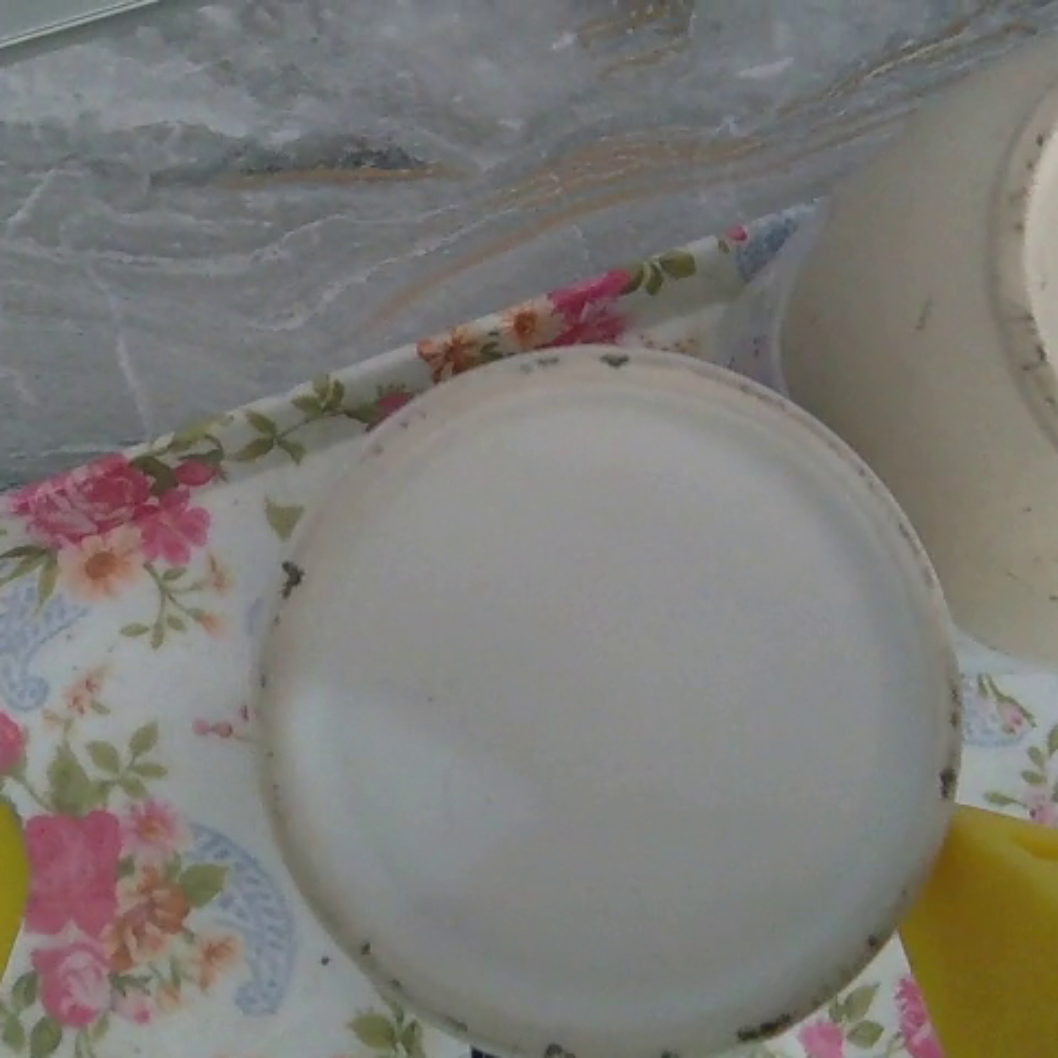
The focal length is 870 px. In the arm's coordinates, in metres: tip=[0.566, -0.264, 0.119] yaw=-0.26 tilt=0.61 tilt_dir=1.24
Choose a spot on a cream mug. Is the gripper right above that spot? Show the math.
Cream mug: at (1028, 311)
Spot straight below the gripper: (455, 855)
Offset right in the picture ≈ 0.063 m
Offset up in the picture ≈ 0.058 m
Picture right, in the arm's axes = (cos(yaw), sin(yaw)) = (cos(-0.26), sin(-0.26)) = (0.966, -0.257)
Picture up, in the arm's axes = (-sin(yaw), cos(yaw)) = (0.257, 0.966)
Move = offset right · picture right + offset up · picture up = 0.063 · (0.966, -0.257) + 0.058 · (0.257, 0.966) = (0.076, 0.040) m
Target = tip + move = (0.566, -0.264) + (0.076, 0.040) = (0.642, -0.224) m
Length of the move = √(0.076² + 0.040²) = 0.086 m
Lined up (within 0.02 m)? 0.086 ≥ 0.02, so no
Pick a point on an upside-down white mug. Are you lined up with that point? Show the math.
Upside-down white mug: at (609, 695)
Spot straight below the gripper: (455, 855)
Offset right in the picture ≈ 0.013 m
Offset up in the picture ≈ 0.017 m
Picture right, in the arm's axes = (cos(yaw), sin(yaw)) = (cos(-0.26), sin(-0.26)) = (0.966, -0.257)
Picture up, in the arm's axes = (-sin(yaw), cos(yaw)) = (0.257, 0.966)
Move = offset right · picture right + offset up · picture up = 0.013 · (0.966, -0.257) + 0.017 · (0.257, 0.966) = (0.017, 0.013) m
Target = tip + move = (0.566, -0.264) + (0.017, 0.013) = (0.583, -0.251) m
Length of the move = √(0.017² + 0.013²) = 0.021 m
Lined up (within 0.02 m)? 0.021 ≥ 0.02, so no
